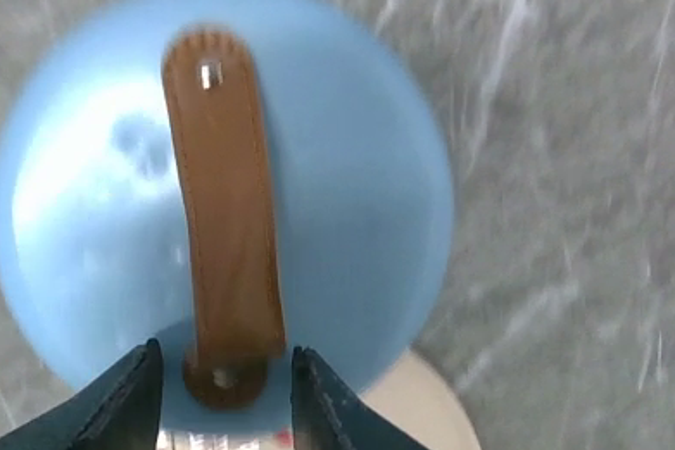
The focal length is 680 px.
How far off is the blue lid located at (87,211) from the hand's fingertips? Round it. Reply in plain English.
Straight-line range from the fingertips to the blue lid located at (87,211): 2 inches.
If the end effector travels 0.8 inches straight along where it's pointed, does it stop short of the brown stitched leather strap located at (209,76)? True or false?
true
